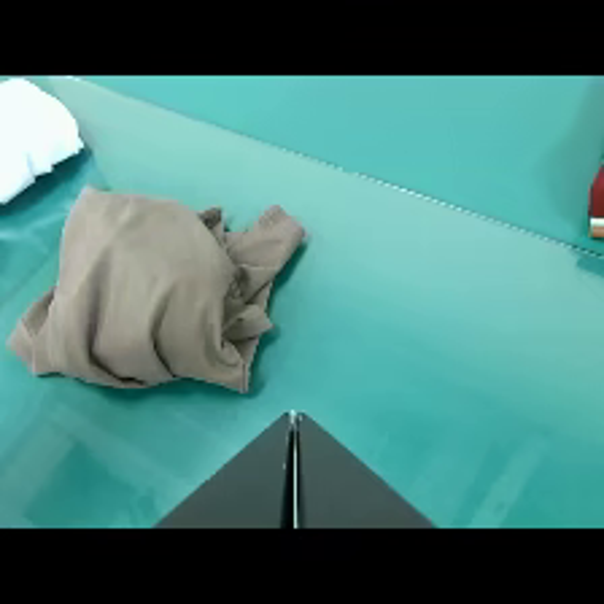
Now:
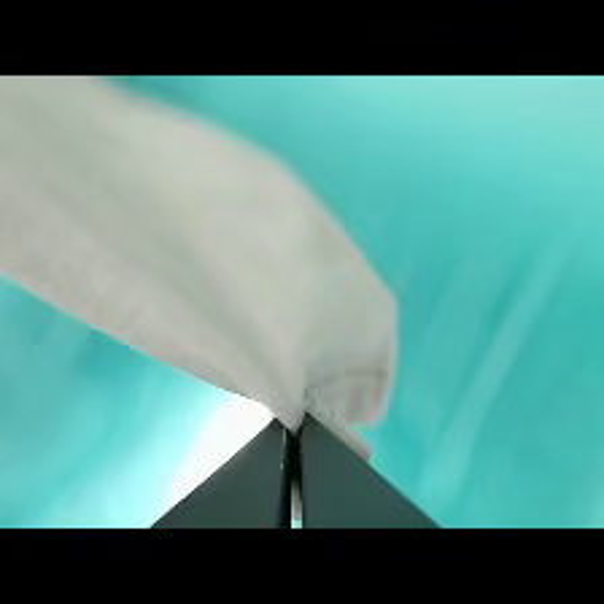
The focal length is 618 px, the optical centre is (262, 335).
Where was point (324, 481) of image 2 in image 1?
on the gripper
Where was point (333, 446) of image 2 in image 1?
on the gripper
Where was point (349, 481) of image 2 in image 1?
on the gripper
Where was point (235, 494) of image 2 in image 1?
on the gripper
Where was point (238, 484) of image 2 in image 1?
on the gripper
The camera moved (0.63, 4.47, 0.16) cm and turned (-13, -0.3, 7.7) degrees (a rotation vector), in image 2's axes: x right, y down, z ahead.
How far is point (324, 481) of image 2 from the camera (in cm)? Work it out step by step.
Match in image 1: it moves with the camera, so can't triangulate
Depth by eye ≈ 12.4 cm
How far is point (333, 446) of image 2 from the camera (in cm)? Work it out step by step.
Match in image 1: it moves with the camera, so can't triangulate
Depth by eye ≈ 14.1 cm
